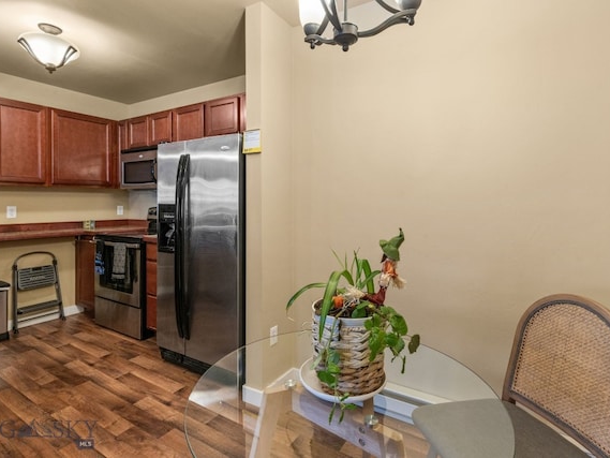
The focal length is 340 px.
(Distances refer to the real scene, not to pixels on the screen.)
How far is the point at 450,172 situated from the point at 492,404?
1.18m

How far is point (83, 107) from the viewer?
3899 millimetres

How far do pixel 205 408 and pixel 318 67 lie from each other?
2102 millimetres

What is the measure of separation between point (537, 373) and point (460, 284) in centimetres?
68

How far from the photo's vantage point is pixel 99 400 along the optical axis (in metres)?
2.25

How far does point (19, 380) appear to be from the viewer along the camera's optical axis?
2485 millimetres

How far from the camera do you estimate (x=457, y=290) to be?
194 cm

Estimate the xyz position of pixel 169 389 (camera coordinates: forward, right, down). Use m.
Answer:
(2.41, -0.93, 1.11)

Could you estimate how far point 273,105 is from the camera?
2.29m

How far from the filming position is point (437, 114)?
6.39 ft

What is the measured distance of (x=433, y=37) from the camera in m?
1.94

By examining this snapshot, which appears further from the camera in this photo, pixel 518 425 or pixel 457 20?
pixel 457 20

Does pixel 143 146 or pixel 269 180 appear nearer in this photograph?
pixel 269 180

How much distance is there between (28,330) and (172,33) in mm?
3130

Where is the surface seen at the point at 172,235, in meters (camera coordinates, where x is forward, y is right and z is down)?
(2.76, -1.06, 0.05)

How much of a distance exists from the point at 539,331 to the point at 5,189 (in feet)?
14.6

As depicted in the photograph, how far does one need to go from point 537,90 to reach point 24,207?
176 inches

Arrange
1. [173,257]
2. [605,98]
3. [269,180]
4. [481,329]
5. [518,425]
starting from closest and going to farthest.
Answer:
[518,425]
[605,98]
[481,329]
[269,180]
[173,257]

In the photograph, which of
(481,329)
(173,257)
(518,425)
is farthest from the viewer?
(173,257)

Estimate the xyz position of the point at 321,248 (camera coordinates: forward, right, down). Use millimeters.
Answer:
(2401, 113, 135)

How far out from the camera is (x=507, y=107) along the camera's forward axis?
1.76 m

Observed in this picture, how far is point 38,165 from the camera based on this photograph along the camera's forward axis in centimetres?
336
